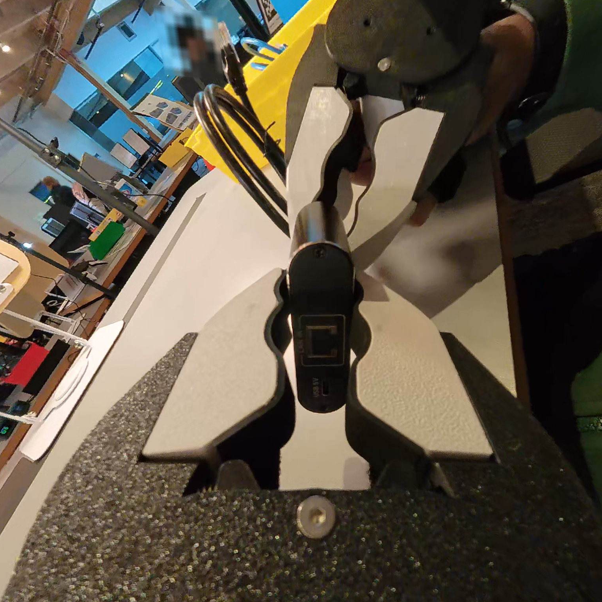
Compute the depth of the spot at pixel [464, 414] in camera coordinates. Roughly is fine. Reply in plain English.
Answer:
Estimated at 7 centimeters.
Estimate the distance between the camera and the spot at pixel [86, 365]. Roughly is fine. Reply in plain English.
Answer:
56 centimeters, roughly.
how far away is the spot at pixel [225, 190] from the camera in this shot
Roughly is fine. Reply in plain English.
Answer:
63 centimeters.
What distance separates the spot at pixel [99, 194] from the camera? Roughly is fine. Reply in plain English.
Answer:
Somewhere near 80 centimeters.
The spot at pixel [5, 427]: more than 72 centimeters from the lens or not? Reply YES or NO.
Answer:
YES
Hey, which is nearer the camera, the spot at pixel [374, 1] or the spot at pixel [437, 408]? Reply in plain English.
Answer:
Pretty sure it's the spot at pixel [437, 408].
